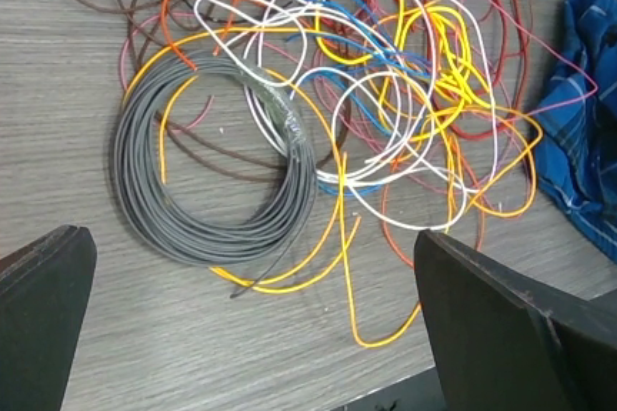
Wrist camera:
Operator: Would moving the gripper ahead by 50 mm carry its fingertips past the grey coil at pixel (189, 240)?
A: Yes
B: No
Robot: B
Operator: Select left or right: which side of the grey coil at pixel (189, 240) is the hand on in the photo?
A: left
B: right
Robot: B
